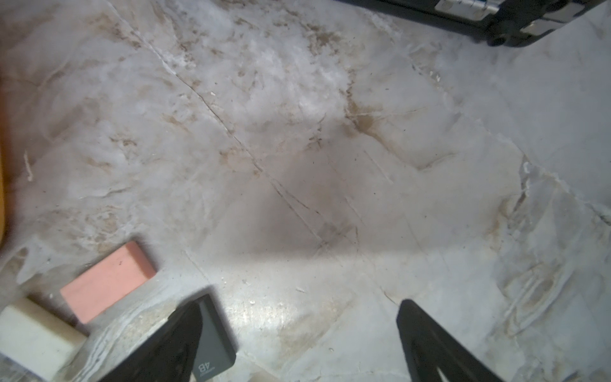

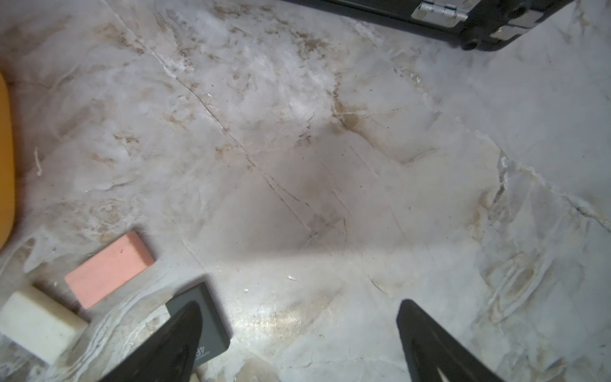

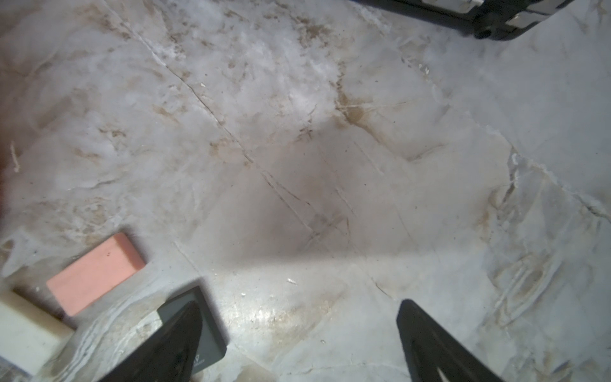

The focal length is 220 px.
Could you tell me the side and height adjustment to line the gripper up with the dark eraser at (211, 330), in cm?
5.7 cm left, 4.5 cm down
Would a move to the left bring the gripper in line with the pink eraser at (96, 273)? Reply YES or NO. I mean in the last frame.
YES
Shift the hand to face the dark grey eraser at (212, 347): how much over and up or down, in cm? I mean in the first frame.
5.6 cm left, 5.4 cm down
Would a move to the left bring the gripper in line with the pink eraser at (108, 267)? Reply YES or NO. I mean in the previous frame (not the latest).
YES
